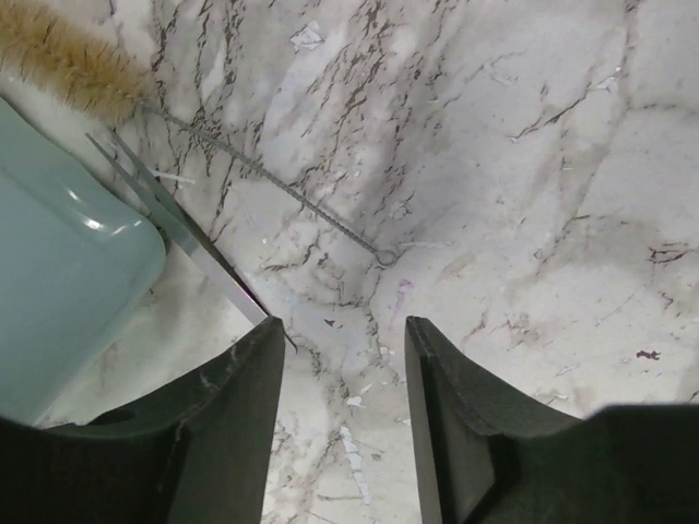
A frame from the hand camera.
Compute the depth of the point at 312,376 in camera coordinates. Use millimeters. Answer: 227mm
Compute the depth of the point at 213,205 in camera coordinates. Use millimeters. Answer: 196mm
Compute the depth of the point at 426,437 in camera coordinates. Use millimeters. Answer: 108mm
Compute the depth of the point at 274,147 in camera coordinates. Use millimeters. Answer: 181mm
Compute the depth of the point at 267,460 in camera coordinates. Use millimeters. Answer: 124mm
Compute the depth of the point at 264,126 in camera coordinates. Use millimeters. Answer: 178mm
